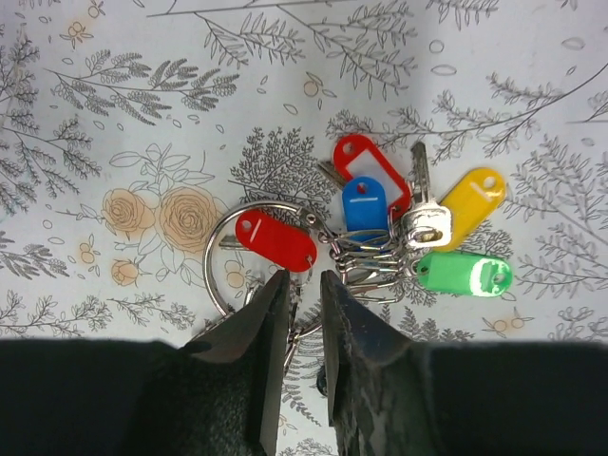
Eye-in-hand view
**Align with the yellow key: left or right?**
Right.

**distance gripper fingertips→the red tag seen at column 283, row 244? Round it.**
6 centimetres.

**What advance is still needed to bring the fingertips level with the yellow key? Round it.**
5 centimetres.

